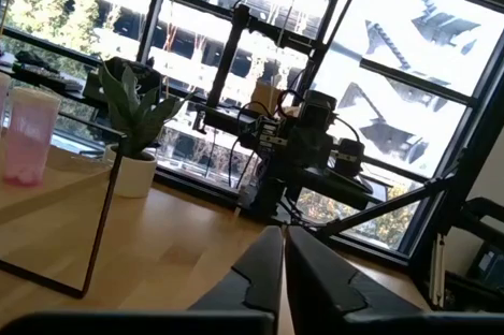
If you push the pink bottle located at x=36, y=104 toward the centre of the photo, on which side of it are you, left or right? Format: JSON
Answer: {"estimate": "left"}
If the camera wanted to lean toward the pink bottle located at x=36, y=104, which way would it lean, right or left? Format: JSON
Answer: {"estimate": "left"}
